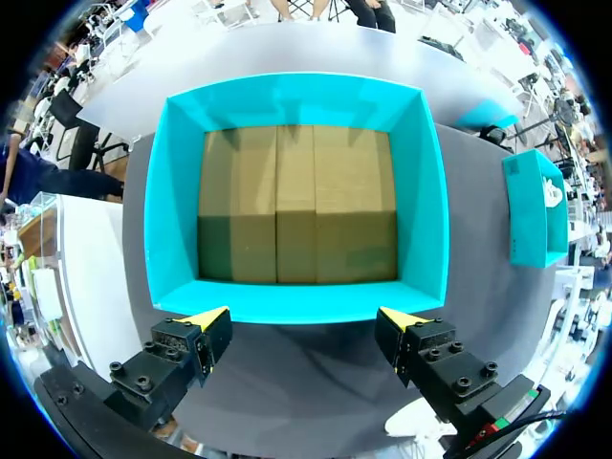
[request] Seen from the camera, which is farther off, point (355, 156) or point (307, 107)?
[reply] Point (355, 156).
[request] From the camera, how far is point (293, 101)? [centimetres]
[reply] Approximately 26.3 cm.
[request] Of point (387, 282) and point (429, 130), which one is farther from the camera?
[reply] Point (387, 282).
